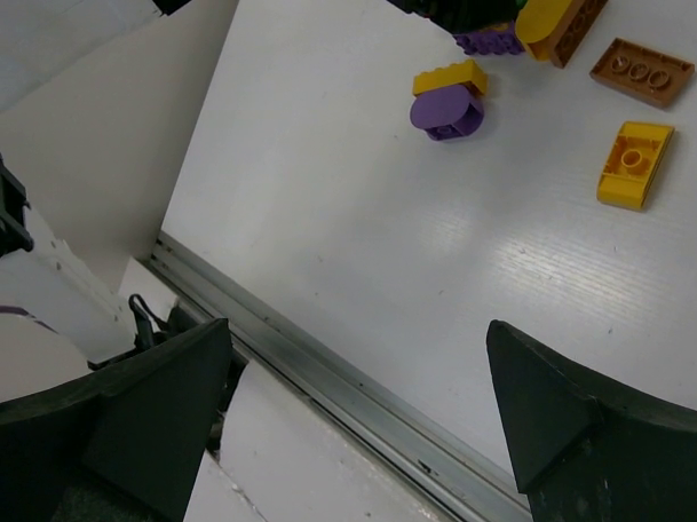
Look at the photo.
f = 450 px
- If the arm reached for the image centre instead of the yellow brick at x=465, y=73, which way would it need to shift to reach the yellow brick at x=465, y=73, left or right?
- Right.
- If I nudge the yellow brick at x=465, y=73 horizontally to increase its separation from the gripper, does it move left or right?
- Right.
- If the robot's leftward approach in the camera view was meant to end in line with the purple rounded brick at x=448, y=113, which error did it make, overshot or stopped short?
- Overshot.
